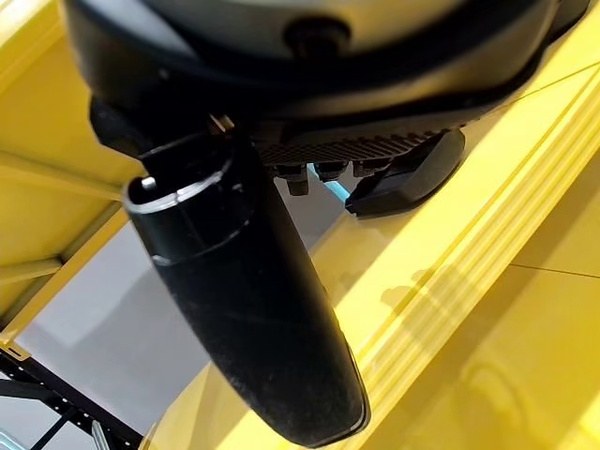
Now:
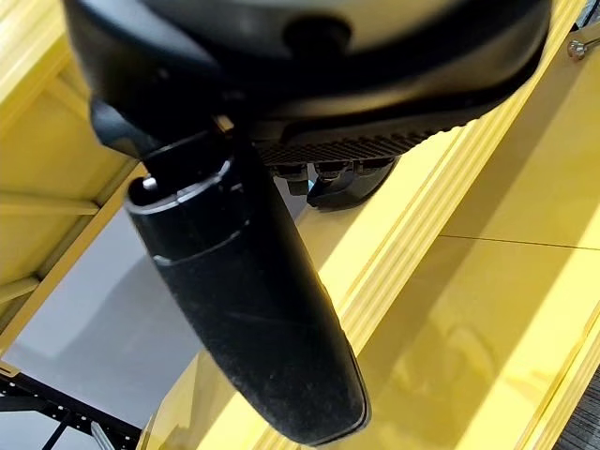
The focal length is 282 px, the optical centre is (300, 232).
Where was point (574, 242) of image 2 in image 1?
out of view
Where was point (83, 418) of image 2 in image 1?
[86, 415]
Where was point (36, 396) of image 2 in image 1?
[42, 384]
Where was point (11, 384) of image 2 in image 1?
[20, 369]
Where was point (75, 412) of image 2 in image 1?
[78, 407]
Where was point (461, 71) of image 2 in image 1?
on the gripper
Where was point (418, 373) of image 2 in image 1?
[459, 421]
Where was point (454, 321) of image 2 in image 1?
[507, 363]
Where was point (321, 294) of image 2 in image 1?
on the gripper
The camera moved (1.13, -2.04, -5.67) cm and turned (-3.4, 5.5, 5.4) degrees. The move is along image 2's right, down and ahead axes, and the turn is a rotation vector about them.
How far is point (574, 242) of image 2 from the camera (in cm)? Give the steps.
Same point in image 1: out of view, so can't triangulate
Depth by eye ≈ 54.0 cm
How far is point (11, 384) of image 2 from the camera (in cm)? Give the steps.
Same point in image 1: (20, 369)
Lens distortion: too large to triangulate
Depth by eye ≈ 62.4 cm
